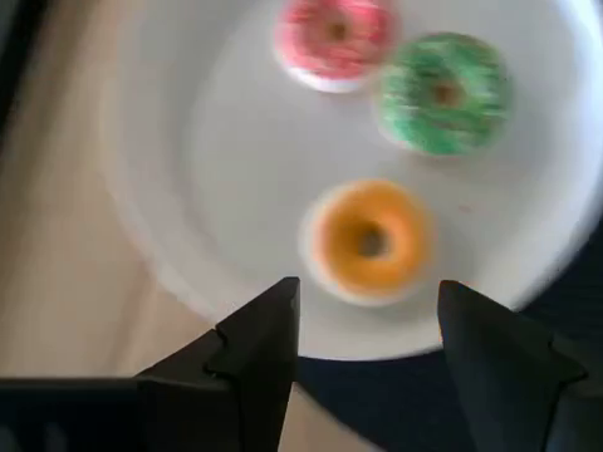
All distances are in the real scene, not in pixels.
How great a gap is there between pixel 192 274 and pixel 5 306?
0.109 m

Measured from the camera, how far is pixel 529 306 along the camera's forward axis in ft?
0.496

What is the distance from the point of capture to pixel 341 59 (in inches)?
6.21

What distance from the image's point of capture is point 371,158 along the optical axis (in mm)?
167

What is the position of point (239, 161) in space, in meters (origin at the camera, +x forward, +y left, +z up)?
(0.181, 0.027, 0.028)

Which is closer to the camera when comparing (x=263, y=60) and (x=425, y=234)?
(x=425, y=234)

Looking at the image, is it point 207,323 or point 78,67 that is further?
point 78,67

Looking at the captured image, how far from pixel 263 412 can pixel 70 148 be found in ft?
0.604

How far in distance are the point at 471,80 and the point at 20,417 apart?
155mm

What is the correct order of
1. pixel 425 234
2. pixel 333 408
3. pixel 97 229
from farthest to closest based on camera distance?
pixel 97 229 → pixel 333 408 → pixel 425 234

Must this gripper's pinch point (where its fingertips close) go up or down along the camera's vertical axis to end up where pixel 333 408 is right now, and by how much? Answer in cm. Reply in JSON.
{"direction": "down", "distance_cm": 5.6}

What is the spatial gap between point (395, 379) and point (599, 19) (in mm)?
156

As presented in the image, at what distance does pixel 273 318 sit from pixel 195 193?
4.52 inches

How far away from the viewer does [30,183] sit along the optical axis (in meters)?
0.212

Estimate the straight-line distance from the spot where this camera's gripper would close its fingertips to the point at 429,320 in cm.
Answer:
4.9

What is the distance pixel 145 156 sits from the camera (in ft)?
0.588

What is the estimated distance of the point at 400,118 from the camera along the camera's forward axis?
0.150 meters

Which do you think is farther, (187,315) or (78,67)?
(78,67)

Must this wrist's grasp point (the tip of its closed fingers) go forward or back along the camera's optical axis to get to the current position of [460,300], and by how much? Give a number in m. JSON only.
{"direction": "back", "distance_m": 0.020}

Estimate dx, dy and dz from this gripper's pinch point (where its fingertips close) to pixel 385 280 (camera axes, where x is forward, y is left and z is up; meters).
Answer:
(0.039, -0.010, 0.000)

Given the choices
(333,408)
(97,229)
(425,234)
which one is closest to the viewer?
(425,234)

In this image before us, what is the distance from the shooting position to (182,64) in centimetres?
18.2

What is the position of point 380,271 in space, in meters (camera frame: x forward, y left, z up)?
(0.148, -0.029, -0.017)

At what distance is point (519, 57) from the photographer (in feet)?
0.496

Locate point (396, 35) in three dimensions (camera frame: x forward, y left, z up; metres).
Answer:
(0.156, -0.037, 0.074)

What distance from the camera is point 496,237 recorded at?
152 millimetres

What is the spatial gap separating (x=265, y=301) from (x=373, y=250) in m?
0.073
